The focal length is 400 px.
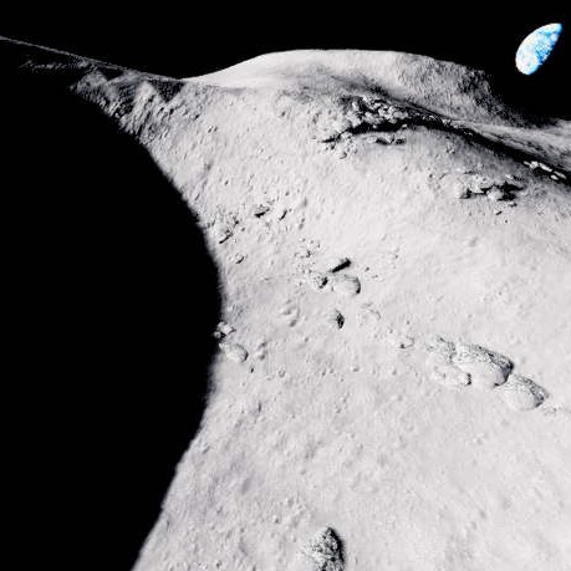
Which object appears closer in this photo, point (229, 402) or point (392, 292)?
point (229, 402)

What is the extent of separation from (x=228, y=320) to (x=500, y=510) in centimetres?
1480

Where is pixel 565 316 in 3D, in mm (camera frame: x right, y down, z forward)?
(12050, 1369, 18631)

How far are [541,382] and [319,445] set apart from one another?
8.47 m

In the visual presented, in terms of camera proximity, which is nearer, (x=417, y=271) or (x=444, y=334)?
(x=444, y=334)

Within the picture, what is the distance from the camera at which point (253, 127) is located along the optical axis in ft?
125

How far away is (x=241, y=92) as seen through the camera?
1717 inches

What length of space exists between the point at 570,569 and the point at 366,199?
2513 cm

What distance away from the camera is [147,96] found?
40.9m

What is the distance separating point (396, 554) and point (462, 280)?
15.9 meters

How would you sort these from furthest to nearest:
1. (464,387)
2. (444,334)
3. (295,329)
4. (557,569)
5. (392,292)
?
(392,292), (295,329), (444,334), (464,387), (557,569)

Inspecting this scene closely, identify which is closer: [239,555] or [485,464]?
[239,555]

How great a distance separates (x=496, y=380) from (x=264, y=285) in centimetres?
1382

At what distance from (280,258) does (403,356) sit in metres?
11.9

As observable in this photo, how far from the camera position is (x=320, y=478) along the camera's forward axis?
1238 centimetres

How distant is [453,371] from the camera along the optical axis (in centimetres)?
1649

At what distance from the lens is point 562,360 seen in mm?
16219

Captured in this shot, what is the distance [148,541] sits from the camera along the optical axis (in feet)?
33.4

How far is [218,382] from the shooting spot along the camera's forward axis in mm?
17384

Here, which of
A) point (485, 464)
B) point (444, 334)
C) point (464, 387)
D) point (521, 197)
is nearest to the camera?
point (485, 464)

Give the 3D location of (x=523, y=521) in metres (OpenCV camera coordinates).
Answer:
(5.92, 5.96, 10.56)

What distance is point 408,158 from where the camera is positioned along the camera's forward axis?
34324 millimetres

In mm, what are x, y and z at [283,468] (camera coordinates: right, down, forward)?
(-128, 5933, 12850)
